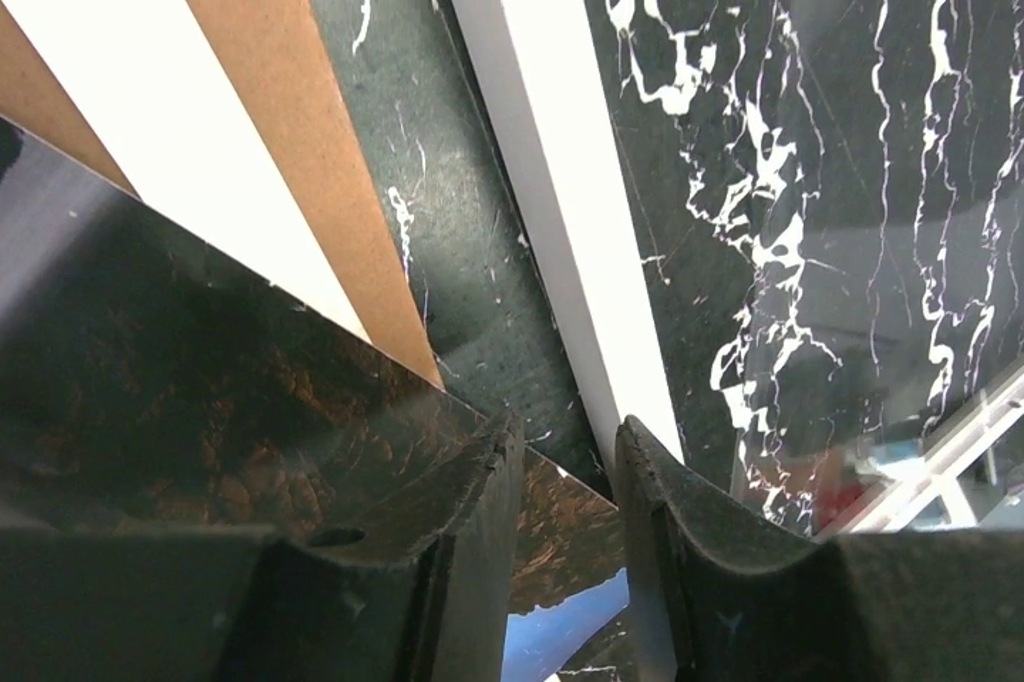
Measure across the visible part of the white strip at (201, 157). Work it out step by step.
True span ≈ 2.6 cm
Edges: (143, 199), (252, 122)
Apparent span = √((252 − 143)² + (199 − 122)²) = 133 px
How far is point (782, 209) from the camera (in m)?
0.23
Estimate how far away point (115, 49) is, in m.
0.11
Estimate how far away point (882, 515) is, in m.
0.34
